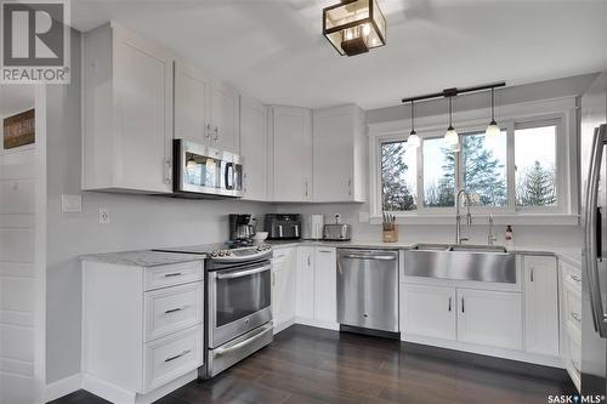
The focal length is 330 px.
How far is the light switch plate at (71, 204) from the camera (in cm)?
221.9
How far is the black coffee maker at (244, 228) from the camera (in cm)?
357.4
